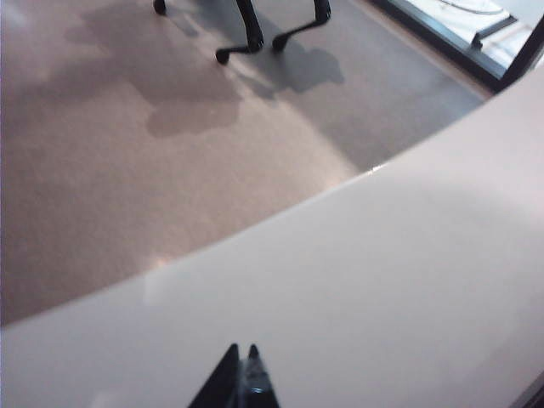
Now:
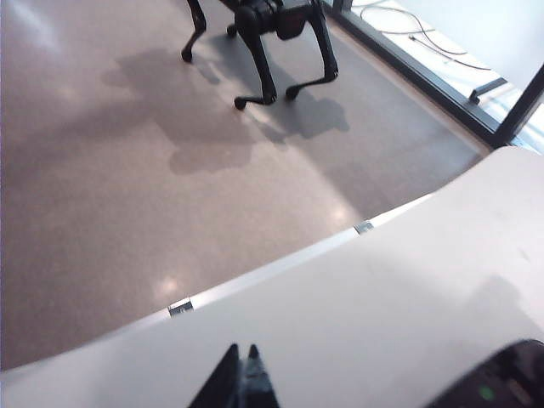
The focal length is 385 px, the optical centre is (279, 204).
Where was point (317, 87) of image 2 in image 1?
[307, 36]
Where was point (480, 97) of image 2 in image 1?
[483, 41]
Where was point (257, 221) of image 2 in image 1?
[250, 185]
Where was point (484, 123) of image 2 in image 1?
[488, 69]
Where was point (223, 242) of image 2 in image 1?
[213, 210]
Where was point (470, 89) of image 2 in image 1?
[472, 33]
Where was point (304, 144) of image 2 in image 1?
[296, 99]
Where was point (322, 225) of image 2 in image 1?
[321, 186]
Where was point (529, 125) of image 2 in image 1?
[537, 70]
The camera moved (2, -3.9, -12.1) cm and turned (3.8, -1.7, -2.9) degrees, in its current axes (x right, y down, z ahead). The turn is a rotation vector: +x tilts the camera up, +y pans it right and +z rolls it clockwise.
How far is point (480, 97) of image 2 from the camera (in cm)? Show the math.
Same point in image 1: (483, 41)
Lens distortion: small
Corrected for the turn = (483, 41) rotated by (-3.8, 1.7, 2.9) degrees = (500, 79)
Disparity in x = 500 - 480 = 20 px
Pixels from centre = 500 - 279 = 221 px
Depth = (focal length * move right - pixels from centre * move ahead) / disparity = (385 * 2 - 221 * (-12.1)) / 20 = (770 - (-2674.1)) / 20 = 3444.1 / 20 = 172.2 cm
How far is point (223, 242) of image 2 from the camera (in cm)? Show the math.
Same point in image 1: (213, 210)
Lens distortion: small
Corrected for the turn = (213, 210) rotated by (-3.8, 1.7, 2.9) degrees = (224, 232)
Disparity in y = 232 - 242 = -10 px
Pixels from centre = 232 - 204 = 28 px
Depth = (focal length * move down - pixels from centre * move ahead) / disparity = (385 * (-3.9) - 28 * (-12.1)) / (-10) = (-1501.5 - (-338.8)) / (-10) = -1162.7 / (-10) = 116.3 cm
